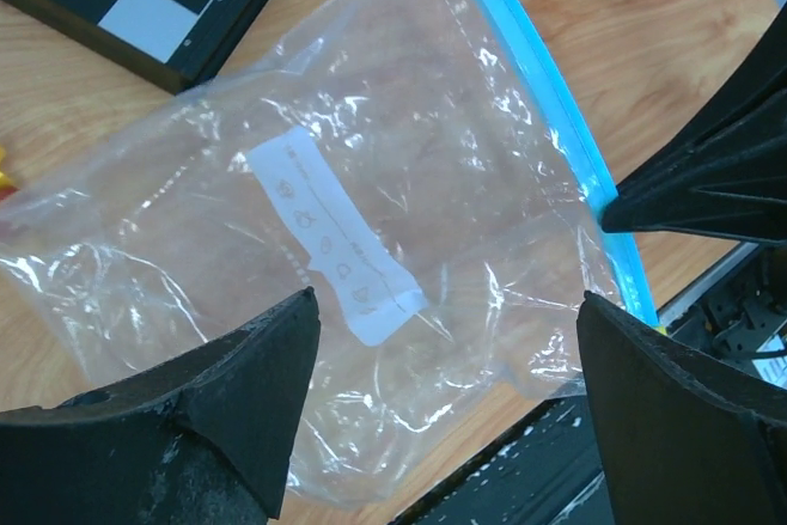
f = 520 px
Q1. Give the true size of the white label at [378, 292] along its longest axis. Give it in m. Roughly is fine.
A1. roughly 0.15 m

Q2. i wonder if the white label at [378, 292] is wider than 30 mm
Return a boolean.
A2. true

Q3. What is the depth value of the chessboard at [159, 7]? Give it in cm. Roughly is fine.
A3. roughly 28 cm

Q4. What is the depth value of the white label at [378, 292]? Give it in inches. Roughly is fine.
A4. roughly 13 in

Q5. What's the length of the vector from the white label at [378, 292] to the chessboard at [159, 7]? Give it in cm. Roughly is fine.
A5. roughly 21 cm

